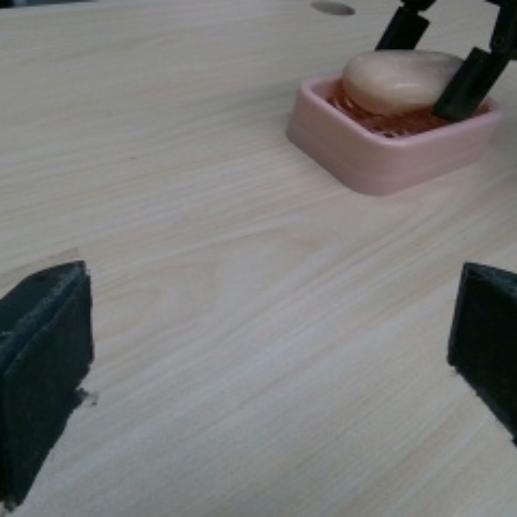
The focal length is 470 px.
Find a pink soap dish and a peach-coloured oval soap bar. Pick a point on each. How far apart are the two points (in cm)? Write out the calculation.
Pink soap dish: pixel (380, 160), depth ~ 25.6 cm
Peach-coloured oval soap bar: pixel (393, 80), depth ~ 27.0 cm
Difference across the image ~ 5.1 cm
Depth difference = 27.0 - 25.6 = 1.4 cm
Straight-line distance = sqrt(difference across the image**2 + depth difference**2) = sqrt(5.1**2 + 1.4**2) = 5.3 cm
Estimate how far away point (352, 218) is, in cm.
25.5
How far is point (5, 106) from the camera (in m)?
0.292
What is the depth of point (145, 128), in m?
0.294
